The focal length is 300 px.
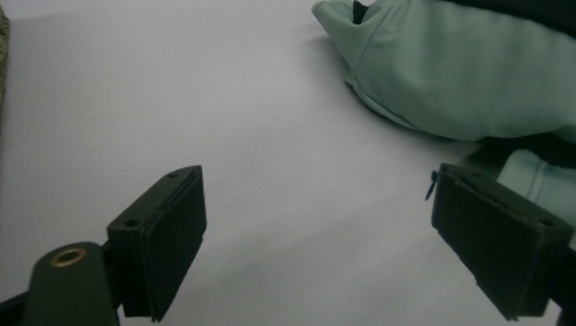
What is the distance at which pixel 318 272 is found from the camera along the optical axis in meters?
0.12

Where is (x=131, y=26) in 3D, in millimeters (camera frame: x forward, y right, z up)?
(220, -119, 103)

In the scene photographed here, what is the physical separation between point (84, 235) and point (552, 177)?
19.7 centimetres

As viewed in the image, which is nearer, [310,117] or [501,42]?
[501,42]

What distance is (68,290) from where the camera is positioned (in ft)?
0.17

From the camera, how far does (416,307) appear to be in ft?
0.37

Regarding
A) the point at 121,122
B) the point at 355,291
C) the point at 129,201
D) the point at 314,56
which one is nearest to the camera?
the point at 355,291

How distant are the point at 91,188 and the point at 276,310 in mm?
104

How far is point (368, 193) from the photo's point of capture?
0.464ft

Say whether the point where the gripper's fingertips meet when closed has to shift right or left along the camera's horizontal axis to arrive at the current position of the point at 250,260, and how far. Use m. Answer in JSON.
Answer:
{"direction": "left", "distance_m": 0.025}

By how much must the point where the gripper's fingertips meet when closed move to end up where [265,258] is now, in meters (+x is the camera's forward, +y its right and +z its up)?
(0.009, -0.019, -0.032)

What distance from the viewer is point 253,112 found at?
0.17 meters

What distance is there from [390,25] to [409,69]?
24mm

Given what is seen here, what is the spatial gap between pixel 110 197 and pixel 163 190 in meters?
0.08

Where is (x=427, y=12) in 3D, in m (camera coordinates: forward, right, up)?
(0.134, 0.064, 0.069)

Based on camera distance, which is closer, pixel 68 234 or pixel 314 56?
pixel 68 234

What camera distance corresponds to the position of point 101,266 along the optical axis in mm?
56

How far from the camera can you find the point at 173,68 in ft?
0.63

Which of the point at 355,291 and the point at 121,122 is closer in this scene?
the point at 355,291

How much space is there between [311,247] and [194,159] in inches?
2.90

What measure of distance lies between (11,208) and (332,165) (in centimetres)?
15.0

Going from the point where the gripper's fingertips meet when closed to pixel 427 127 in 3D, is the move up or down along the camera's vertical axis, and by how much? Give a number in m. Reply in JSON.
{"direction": "up", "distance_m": 0.026}

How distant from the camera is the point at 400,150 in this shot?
157 millimetres

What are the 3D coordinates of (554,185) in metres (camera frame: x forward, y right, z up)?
(0.116, 0.106, -0.009)

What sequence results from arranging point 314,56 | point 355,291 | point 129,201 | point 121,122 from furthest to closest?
point 314,56 > point 121,122 > point 129,201 > point 355,291

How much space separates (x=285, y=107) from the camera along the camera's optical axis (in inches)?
6.83

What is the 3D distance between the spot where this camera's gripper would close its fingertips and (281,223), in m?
0.03
